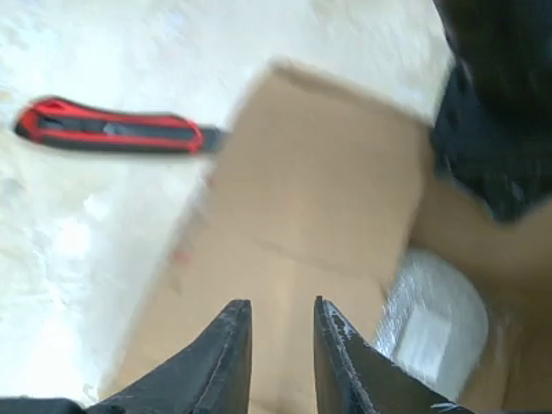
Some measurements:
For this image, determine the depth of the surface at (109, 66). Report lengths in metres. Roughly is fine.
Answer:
about 0.47 metres
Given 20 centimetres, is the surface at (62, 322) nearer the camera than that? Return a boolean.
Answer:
false
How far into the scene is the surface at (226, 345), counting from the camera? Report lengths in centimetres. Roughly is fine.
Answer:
about 11 centimetres
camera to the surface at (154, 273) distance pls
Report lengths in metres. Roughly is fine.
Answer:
about 0.42 metres
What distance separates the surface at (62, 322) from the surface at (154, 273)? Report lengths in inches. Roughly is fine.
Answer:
about 3 inches
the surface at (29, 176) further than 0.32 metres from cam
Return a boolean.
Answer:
true
